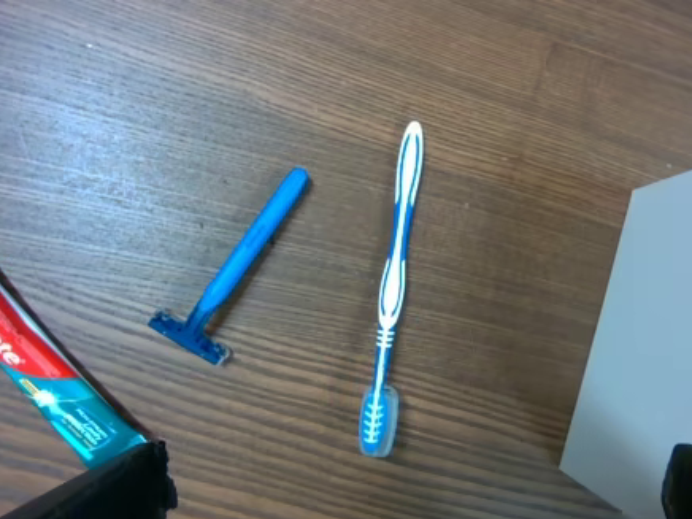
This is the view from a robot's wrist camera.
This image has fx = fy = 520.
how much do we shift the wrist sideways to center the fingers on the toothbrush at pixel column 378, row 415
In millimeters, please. 21 to the left
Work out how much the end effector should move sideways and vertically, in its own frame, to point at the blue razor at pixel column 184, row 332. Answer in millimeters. 119 to the left, then 63 down
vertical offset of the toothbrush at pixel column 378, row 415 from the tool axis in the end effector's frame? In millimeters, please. 108 down
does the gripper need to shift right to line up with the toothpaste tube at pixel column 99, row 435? no
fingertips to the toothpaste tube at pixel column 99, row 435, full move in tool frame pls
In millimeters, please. 158 to the left, then 105 down, then 124 forward
